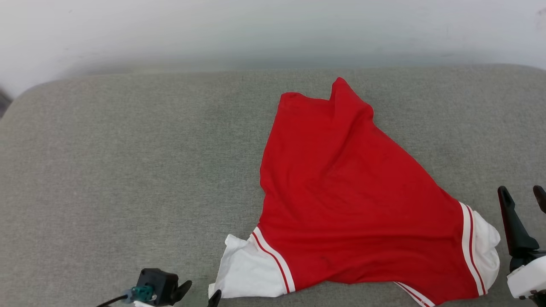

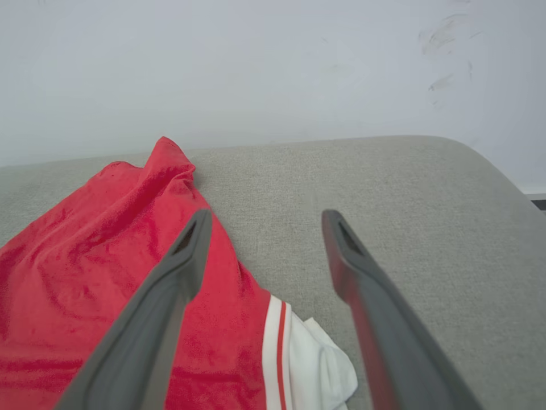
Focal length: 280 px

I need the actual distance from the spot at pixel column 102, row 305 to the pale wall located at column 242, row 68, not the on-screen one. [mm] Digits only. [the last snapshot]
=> 484
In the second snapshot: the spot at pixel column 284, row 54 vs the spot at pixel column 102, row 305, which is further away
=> spot at pixel column 284, row 54
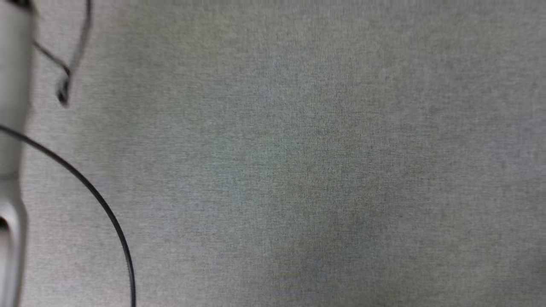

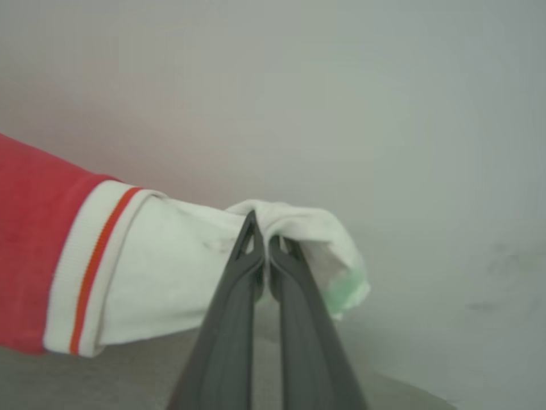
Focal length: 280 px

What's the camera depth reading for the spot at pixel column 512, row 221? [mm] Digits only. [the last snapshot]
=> 320
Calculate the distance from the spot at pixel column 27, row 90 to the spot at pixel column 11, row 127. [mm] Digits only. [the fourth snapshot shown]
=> 66
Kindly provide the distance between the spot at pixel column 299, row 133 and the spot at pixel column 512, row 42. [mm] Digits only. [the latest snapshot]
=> 193
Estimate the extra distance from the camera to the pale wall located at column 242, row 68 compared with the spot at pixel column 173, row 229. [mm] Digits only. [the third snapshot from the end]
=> 260
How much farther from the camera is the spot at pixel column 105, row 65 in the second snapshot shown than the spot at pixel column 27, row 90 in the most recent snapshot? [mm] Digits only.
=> 257
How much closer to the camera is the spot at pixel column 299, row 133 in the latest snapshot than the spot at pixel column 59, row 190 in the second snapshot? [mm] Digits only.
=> 112
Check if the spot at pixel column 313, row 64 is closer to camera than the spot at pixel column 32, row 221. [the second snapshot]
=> no
